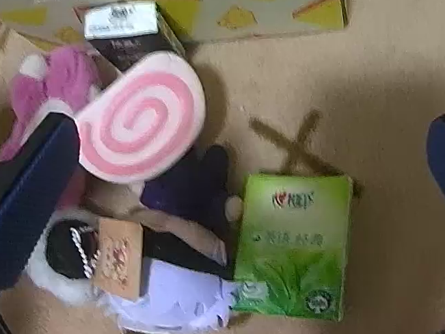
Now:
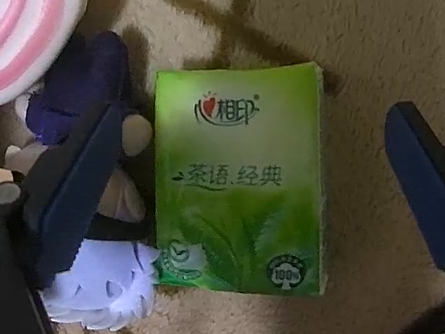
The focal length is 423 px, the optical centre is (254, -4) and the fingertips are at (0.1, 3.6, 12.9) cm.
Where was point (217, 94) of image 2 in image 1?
[287, 190]
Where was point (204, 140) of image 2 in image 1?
[276, 217]
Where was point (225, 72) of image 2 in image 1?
[291, 178]
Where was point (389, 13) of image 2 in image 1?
[400, 146]
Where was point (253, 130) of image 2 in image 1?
[308, 212]
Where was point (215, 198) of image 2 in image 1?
[279, 252]
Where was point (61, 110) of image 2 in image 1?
[177, 191]
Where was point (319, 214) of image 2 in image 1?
[343, 268]
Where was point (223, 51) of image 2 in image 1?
[288, 165]
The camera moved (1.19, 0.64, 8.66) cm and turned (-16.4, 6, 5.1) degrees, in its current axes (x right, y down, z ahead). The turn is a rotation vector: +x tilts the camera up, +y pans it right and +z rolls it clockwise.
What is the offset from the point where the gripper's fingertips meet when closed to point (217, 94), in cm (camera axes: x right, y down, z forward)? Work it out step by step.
In image 1: (287, 190)
Lens distortion: too large to triangulate
Depth by eye ≈ 12.4 cm
Right of the camera = (x - centre x) × depth / focal length = (217 - 254) × 12.4 / 423 = -1.1 cm
Down from the camera = (y - centre y) × depth / focal length = (94 - (-4)) × 12.4 / 423 = 2.9 cm
Offset = (right, down, depth) - fingertips = (-1.1, 2.9, 12.4) - (0.1, 3.6, 12.9) = (-1.2, -0.7, -0.5) cm
Would the fingertips close on that exact spot? yes
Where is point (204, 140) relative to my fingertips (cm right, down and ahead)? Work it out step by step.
In image 1: (276, 217)
Lens distortion: too large to triangulate
Depth by eye ≈ 12.1 cm
Right of the camera ≈ -1.5 cm
Down from the camera ≈ 4.3 cm
Offset = (right, down, depth) - fingertips = (-1.5, 4.3, 12.1) - (0.1, 3.6, 12.9) = (-1.6, 0.7, -0.8) cm
Would the fingertips close on that exact spot? yes
